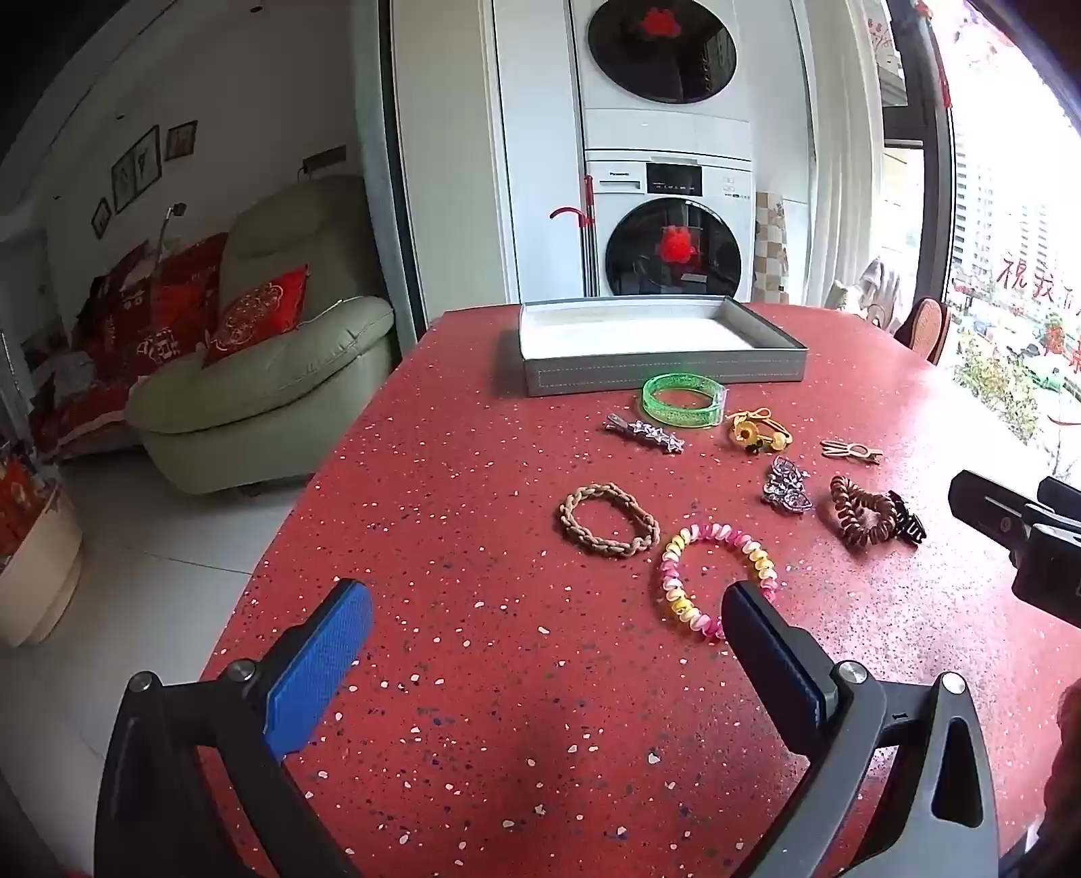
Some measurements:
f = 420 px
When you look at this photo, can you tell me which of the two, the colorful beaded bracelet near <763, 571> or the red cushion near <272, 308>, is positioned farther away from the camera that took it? The more distant is the red cushion.
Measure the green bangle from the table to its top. Its top is 1.6 cm up.
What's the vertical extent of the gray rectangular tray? Its top is 3.7 cm up.
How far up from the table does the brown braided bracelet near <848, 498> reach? I'd say 2.3 cm.
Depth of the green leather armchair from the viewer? About 95.3 cm.
